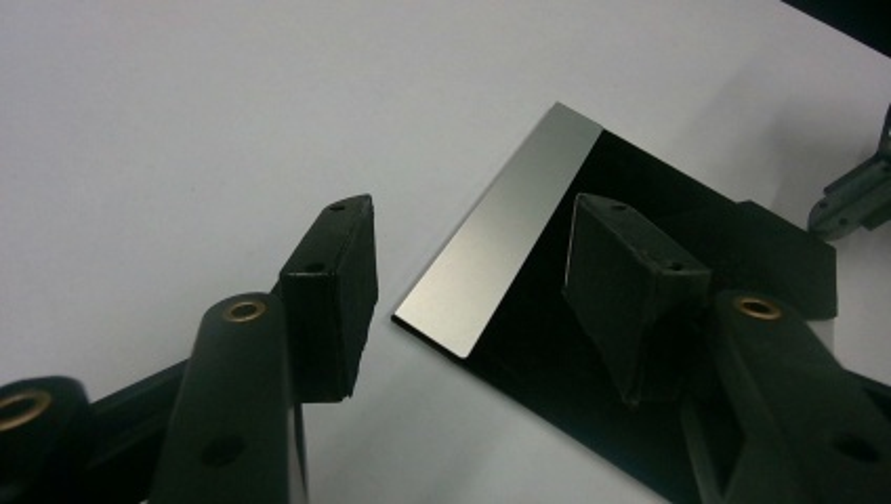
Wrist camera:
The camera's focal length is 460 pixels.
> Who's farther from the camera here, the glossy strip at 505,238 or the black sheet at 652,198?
black sheet
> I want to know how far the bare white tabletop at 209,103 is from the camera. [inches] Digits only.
7.8
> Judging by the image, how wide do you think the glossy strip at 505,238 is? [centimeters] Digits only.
3.0
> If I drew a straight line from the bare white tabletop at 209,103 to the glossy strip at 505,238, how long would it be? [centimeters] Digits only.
14.1
